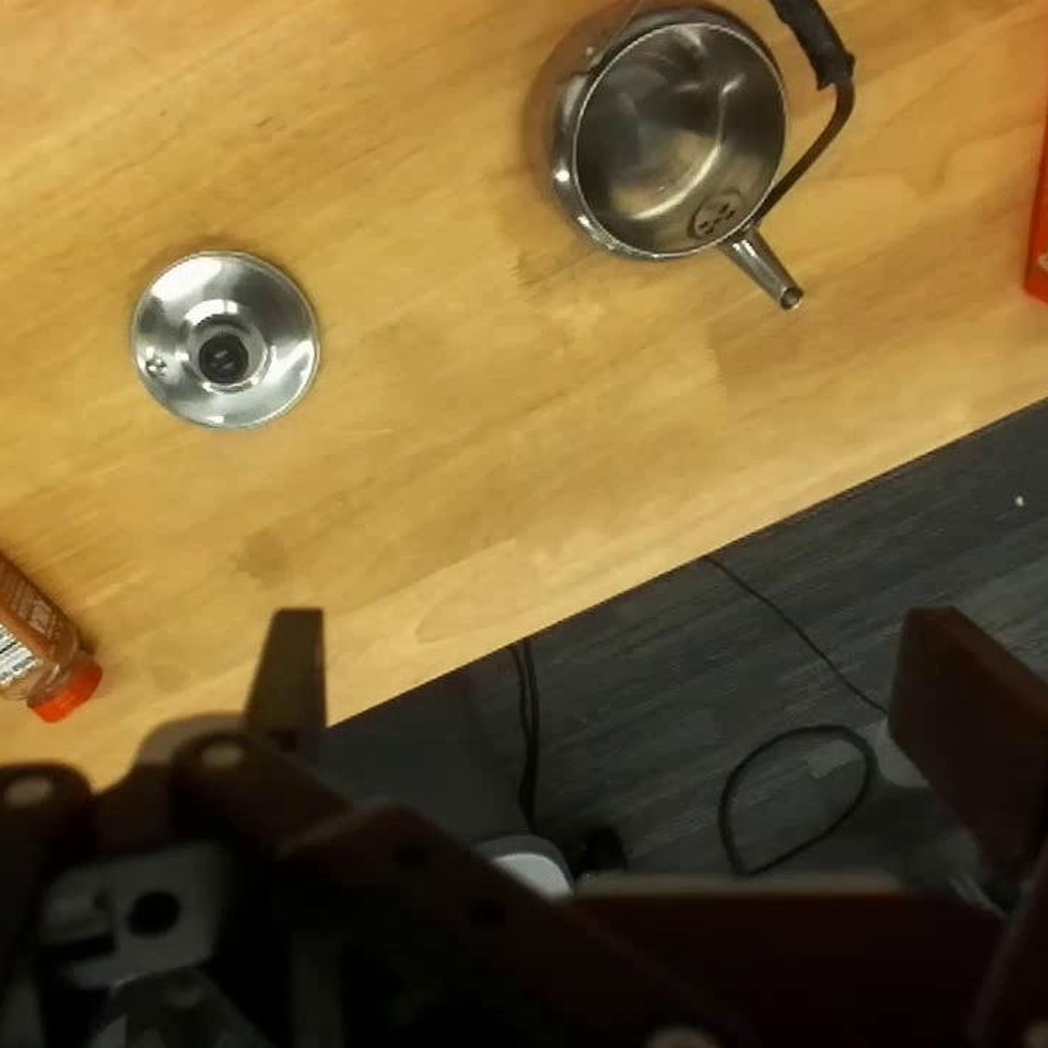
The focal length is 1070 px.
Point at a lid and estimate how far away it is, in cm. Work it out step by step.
Pixel: (83, 679)
Opposite edges: (42, 719), (98, 664)
Size in the image = √((98 - 42)² + (719 - 664)²) = 78 px
Actual size ≈ 4.3 cm
Depth = focal length · actual size / size in the image = 1070 · 4.3 / 78 = 59.0 cm
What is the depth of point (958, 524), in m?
1.57
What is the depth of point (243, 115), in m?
0.51
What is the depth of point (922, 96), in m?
0.54
